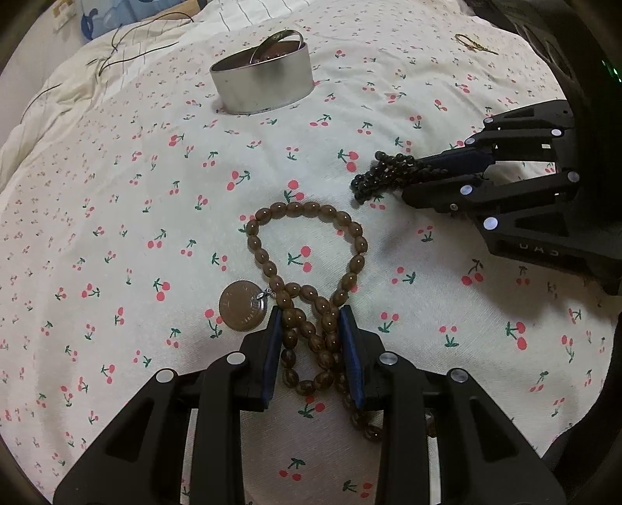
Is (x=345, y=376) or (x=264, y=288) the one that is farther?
(x=264, y=288)

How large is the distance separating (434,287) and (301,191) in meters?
0.095

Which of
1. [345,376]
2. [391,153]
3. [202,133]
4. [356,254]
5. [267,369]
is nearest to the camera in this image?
[267,369]

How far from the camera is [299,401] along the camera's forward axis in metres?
0.097

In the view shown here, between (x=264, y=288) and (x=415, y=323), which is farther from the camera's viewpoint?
(x=264, y=288)

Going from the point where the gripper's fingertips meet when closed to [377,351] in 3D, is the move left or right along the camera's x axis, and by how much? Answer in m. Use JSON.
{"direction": "right", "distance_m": 0.026}

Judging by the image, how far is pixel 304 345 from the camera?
0.110m

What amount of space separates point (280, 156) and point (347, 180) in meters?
0.049

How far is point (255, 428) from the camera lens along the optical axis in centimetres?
9.1

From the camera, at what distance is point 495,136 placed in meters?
0.099

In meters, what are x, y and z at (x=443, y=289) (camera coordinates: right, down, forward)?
(0.068, 0.018, 0.107)

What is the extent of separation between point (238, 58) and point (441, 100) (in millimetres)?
213

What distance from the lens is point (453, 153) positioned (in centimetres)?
11.8

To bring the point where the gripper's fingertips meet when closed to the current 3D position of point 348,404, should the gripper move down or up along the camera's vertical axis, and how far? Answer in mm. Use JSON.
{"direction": "down", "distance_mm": 35}

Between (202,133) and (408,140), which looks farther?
(202,133)

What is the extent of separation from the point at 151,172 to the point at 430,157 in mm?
222

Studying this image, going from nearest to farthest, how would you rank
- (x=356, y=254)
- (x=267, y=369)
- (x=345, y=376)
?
(x=267, y=369) < (x=345, y=376) < (x=356, y=254)

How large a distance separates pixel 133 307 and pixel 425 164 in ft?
0.711

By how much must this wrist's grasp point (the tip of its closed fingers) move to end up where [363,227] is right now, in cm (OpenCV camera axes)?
(3.1, -4.9, 0.2)

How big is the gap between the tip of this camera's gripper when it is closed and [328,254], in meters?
0.036

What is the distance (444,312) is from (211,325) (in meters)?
0.126

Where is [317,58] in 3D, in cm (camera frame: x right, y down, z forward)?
(1.0, -23.3, 21.6)

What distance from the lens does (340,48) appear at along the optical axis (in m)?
0.210

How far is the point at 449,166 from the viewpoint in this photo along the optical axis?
12.2 cm

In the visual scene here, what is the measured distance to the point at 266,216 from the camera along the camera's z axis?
0.469ft

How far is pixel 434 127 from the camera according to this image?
151mm

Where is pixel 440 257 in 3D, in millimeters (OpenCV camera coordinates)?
(71, 2, 116)
